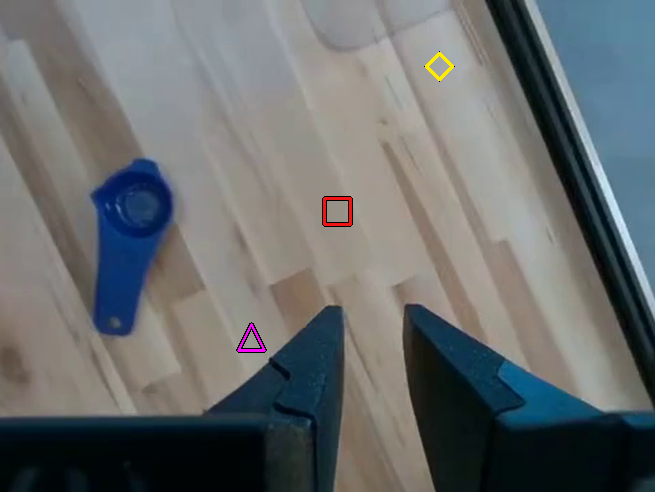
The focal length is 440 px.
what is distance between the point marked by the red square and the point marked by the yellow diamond 0.154 meters
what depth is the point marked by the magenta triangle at 0.360 meters
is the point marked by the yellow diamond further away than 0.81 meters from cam No
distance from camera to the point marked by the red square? 0.369 meters
